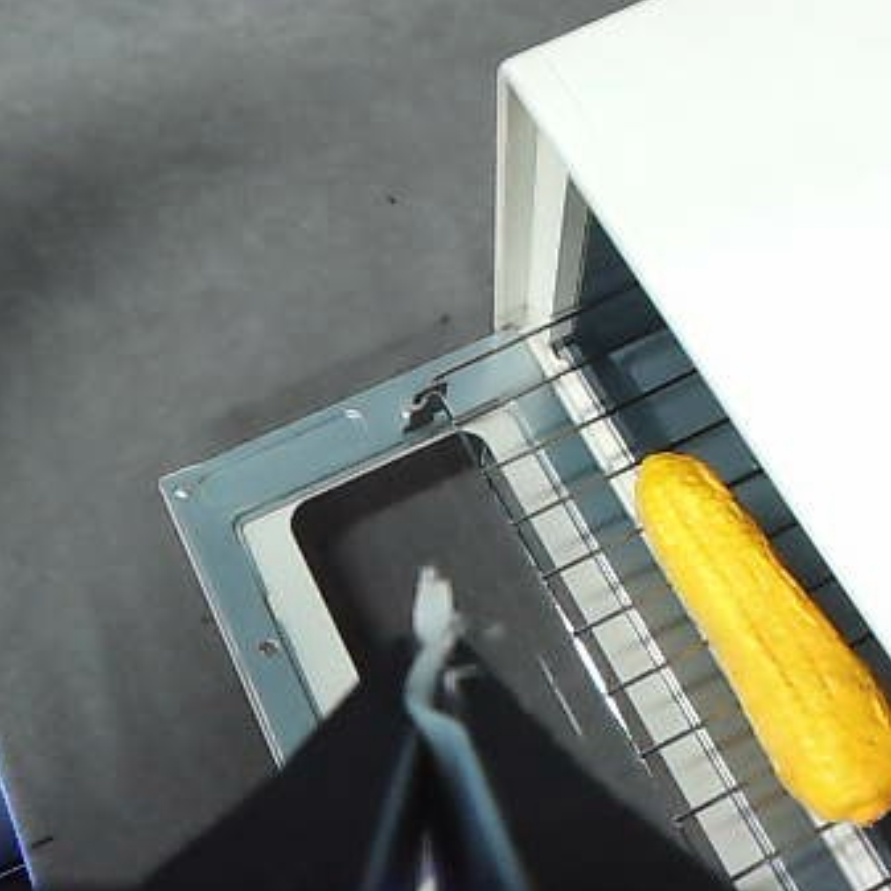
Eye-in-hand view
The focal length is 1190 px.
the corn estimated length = 13.2 cm
